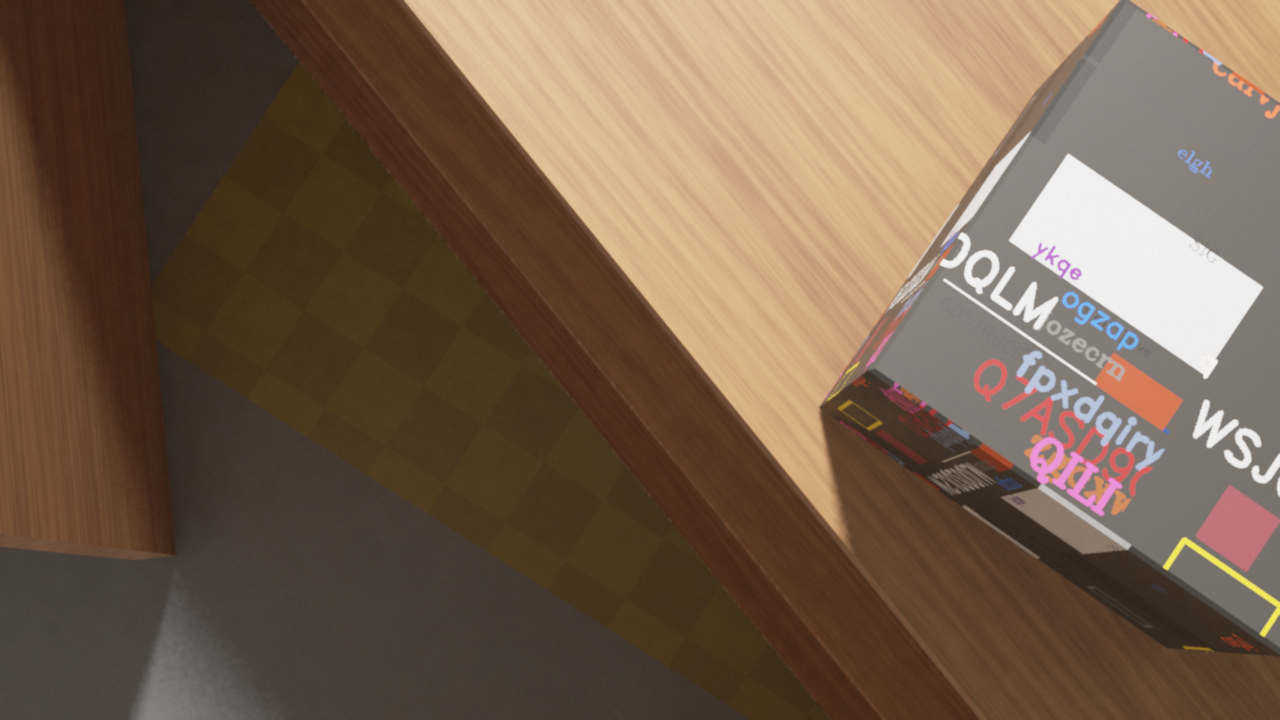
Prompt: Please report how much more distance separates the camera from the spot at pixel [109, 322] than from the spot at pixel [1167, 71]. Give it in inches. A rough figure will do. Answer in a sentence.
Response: Behind the spot at pixel [1167, 71], at a greater camera distance, sits the spot at pixel [109, 322], by 15 inches.

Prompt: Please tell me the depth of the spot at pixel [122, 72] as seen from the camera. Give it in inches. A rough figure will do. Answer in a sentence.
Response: From the viewpoint of this photo, the spot at pixel [122, 72] is 33 inches away.

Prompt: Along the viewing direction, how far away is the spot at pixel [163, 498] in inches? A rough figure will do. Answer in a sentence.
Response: Seen from the camera, the spot at pixel [163, 498] lies at a depth of 33 inches.

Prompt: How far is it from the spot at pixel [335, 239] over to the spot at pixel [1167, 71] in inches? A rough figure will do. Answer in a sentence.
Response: A straight line from the spot at pixel [335, 239] to the spot at pixel [1167, 71] would be 20 inches long.

